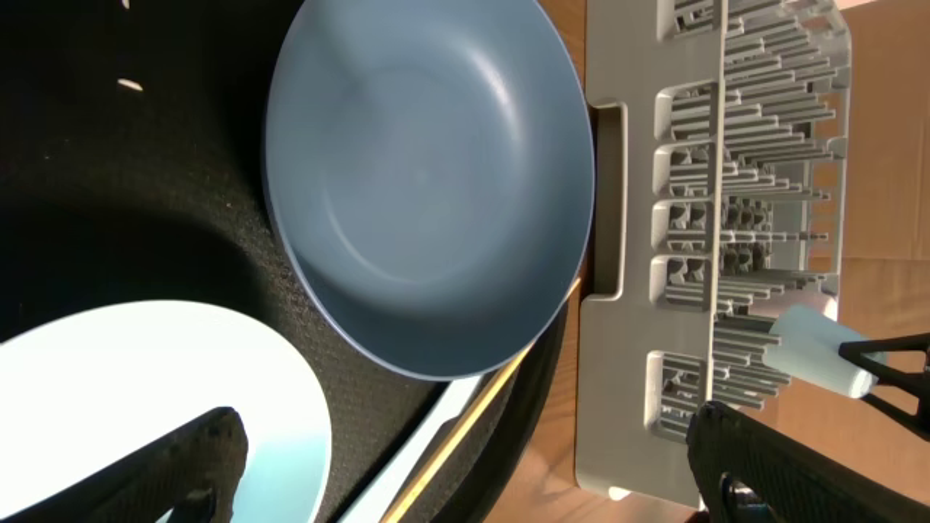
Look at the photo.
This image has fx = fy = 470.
How far do I shift left or right to line up with the wooden chopstick? In cm, please.
=> left 2.9
Forward gap along the approach axis between gripper tips and the wooden chopstick? In cm, please. Number only.
=> 10.7
tell me up or down in the wrist image to point at the wooden chopstick
=> down
